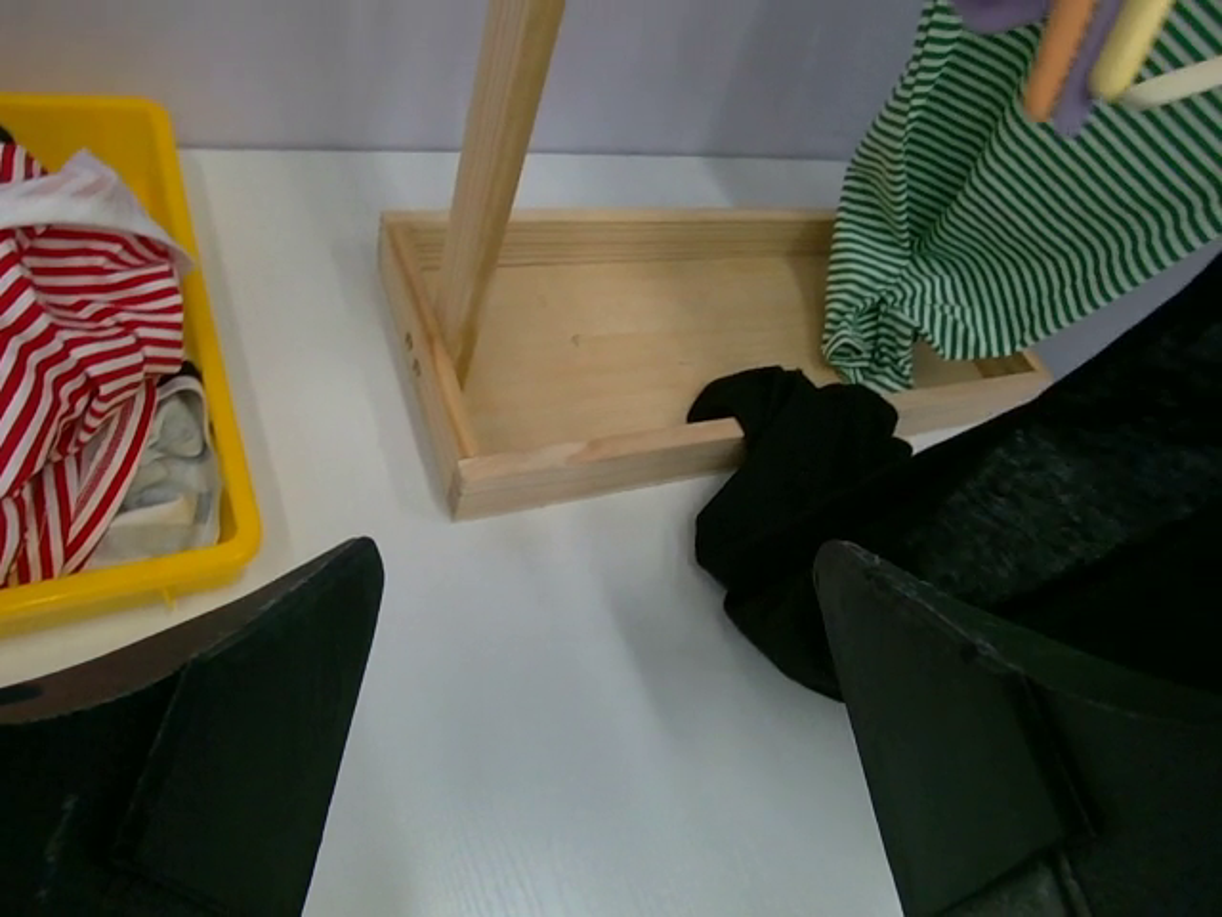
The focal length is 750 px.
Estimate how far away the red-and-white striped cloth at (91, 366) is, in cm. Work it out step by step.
True span ≈ 16.0 cm
Endpoints: (91, 228), (91, 551)
Span in pixels = 551 − 228 = 323 px
Depth = focal length × true span / span in pixels = 750 × 16.0 / 323 = 37.2 cm
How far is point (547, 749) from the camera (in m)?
0.424
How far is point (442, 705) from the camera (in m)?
0.420
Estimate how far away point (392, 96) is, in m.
0.623
